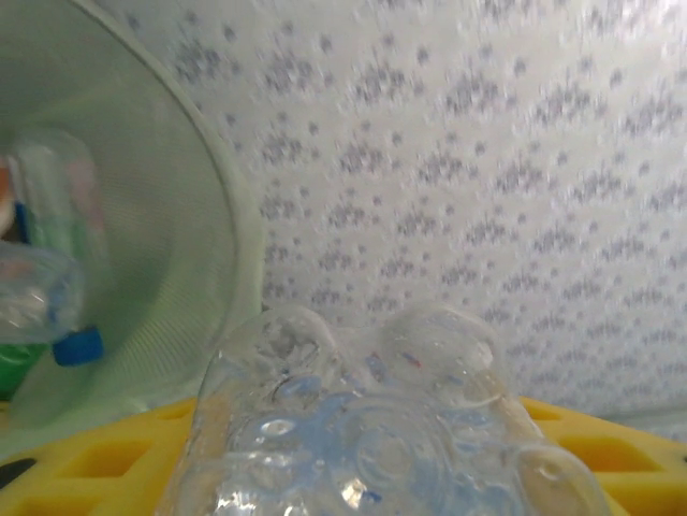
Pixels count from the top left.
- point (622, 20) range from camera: 33.9cm
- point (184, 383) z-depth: 20.6cm
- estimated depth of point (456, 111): 40.9cm
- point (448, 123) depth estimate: 41.9cm
